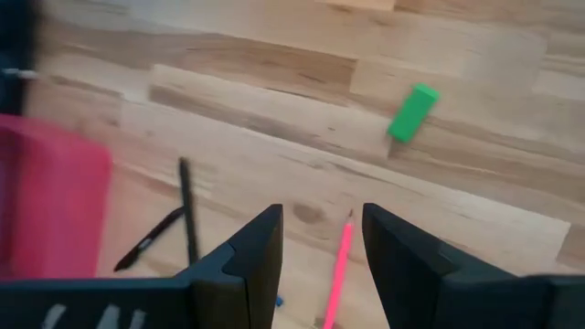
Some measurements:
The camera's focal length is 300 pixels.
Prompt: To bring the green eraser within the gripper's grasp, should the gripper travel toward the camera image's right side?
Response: yes

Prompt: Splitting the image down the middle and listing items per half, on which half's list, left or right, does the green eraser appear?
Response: right

